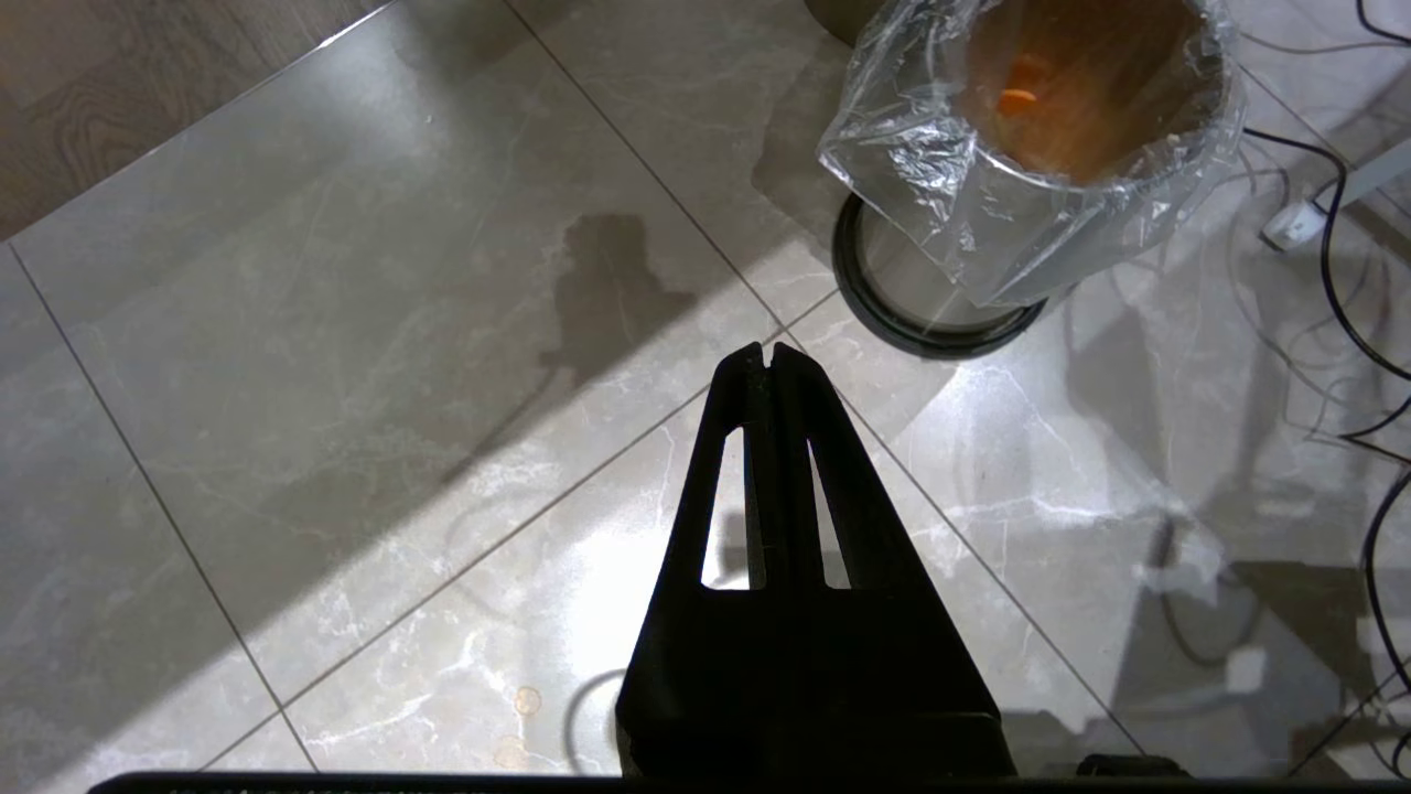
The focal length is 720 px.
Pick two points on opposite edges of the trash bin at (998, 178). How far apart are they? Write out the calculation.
Actual size ~ 23.5 cm
Opposite edges: (842, 178), (1217, 178)
Apparent size = 1217 - 842 = 375 px
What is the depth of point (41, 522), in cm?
71.1
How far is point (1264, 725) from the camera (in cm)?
64.7
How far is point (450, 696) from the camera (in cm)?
66.3
